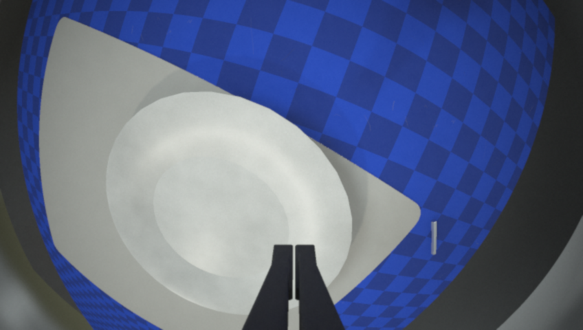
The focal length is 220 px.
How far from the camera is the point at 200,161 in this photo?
0.456 feet

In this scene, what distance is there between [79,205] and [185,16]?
0.23m

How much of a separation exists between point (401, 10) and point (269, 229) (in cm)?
17.6

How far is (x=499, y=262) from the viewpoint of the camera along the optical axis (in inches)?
47.75

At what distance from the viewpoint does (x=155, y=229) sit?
160 millimetres

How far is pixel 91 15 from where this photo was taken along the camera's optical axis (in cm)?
10.3

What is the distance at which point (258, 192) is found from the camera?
14.5 cm

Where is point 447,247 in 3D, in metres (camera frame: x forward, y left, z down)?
(0.166, -0.150, 0.080)

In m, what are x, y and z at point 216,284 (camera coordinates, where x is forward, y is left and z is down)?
(0.175, 0.069, 0.109)

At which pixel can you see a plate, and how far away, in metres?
(223, 197), 0.147 metres

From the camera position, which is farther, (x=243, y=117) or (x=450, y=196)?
(x=450, y=196)

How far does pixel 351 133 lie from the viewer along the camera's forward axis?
135 mm

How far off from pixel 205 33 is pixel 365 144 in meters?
0.12

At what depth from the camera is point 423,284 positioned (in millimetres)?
183

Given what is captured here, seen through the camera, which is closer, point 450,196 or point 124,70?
point 124,70

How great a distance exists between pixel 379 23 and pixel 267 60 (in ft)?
0.24

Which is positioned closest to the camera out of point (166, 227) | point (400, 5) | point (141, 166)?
point (400, 5)

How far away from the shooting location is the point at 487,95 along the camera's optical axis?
118 mm
